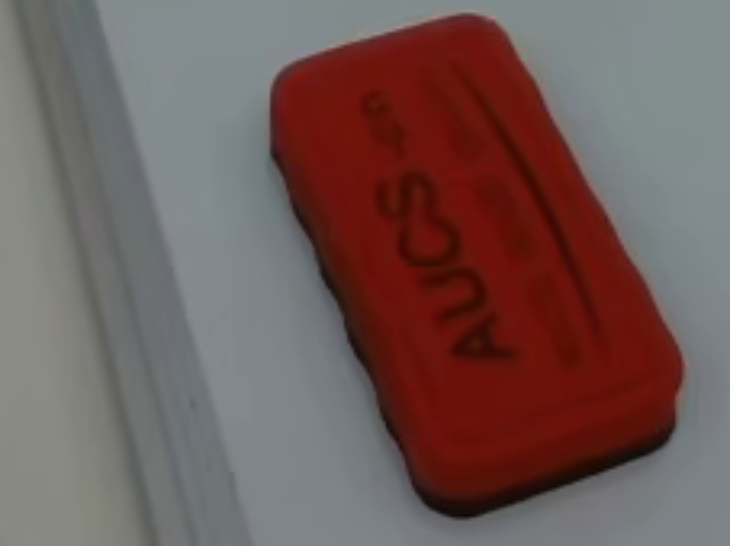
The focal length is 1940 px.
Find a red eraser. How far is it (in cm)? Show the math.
Pixel: (509, 338)
Edge pixels: (345, 310), (600, 203)
Apparent size = √((600 - 345)² + (310 - 203)²) = 277 px
True size ≈ 5.7 cm
Depth = focal length × true size / apparent size = 1940 × 5.7 / 277 = 39.9 cm
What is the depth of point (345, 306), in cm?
39.6
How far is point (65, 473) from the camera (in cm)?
38.8
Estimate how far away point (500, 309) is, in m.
0.385
